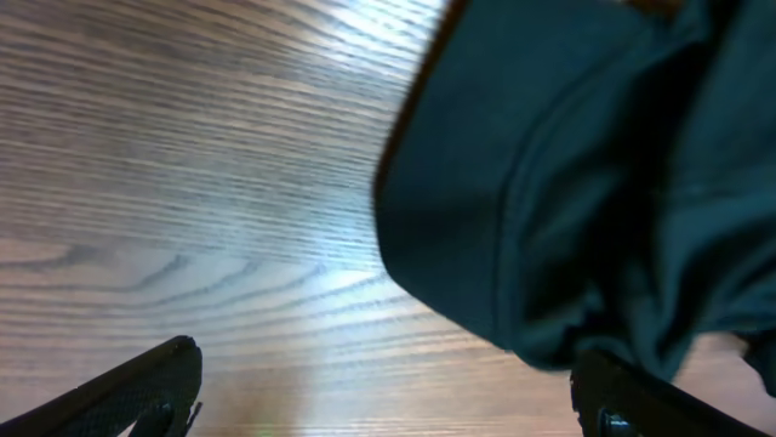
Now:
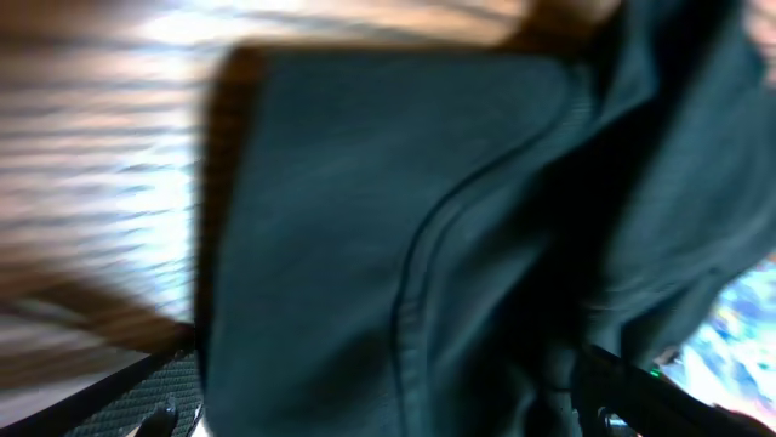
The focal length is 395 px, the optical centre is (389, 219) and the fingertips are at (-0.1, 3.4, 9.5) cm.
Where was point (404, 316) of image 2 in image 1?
[512, 187]
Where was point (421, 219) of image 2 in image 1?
[536, 114]
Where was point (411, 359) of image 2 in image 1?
[511, 218]
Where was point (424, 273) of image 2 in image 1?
[532, 160]
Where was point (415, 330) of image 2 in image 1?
[518, 200]
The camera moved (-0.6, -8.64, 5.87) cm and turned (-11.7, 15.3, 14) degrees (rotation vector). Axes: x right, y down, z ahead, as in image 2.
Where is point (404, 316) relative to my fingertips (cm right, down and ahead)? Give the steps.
Same point in image 1: (512, 187)
Lens distortion: small
Without the rotation = (512, 187) rotated by (11.7, -15.3, -14) degrees = (385, 90)
Shift in y = 90 - 316 = -226 px
Pixels from centre = 90 - 219 = -129 px
Depth = (focal length · move down - pixels from centre · move ahead) / shift = (395 · (-8.64) - (-129) · 5.87) / (-226) = (-3412.8 - (-757.23)) / (-226) = -2655.57 / (-226) = 11.8 cm
Right of the camera = (x - centre x) · depth / focal length = (404 - 389) · 11.8 / 395 = 0.4 cm
Down from the camera = (y - centre y) · depth / focal length = (316 - 219) · 11.8 / 395 = 2.9 cm
Offset = (right, down, depth) - fingertips = (0.4, 2.9, 11.8) - (-0.1, 3.4, 9.5) = (0.5, -0.5, 2.3) cm
Between the fingers? no
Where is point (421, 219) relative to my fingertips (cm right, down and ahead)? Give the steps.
Same point in image 1: (536, 114)
Lens distortion: small
Without the rotation = (536, 114) rotated by (11.7, -15.3, -14) degrees = (392, 9)
Shift in y = 9 - 219 = -210 px
Pixels from centre = 9 - 219 = -210 px
Depth = (focal length · move down - pixels from centre · move ahead) / shift = (395 · (-8.64) - (-210) · 5.87) / (-210) = (-3412.8 - (-1232.7)) / (-210) = -2180.1 / (-210) = 10.4 cm
Right of the camera = (x - centre x) · depth / focal length = (421 - 389) · 10.4 / 395 = 0.8 cm
Down from the camera = (y - centre y) · depth / focal length = (219 - 219) · 10.4 / 395 = 0.0 cm
Offset = (right, down, depth) - fingertips = (0.8, 0.0, 10.4) - (-0.1, 3.4, 9.5) = (0.9, -3.4, 0.9) cm
Between the fingers? no
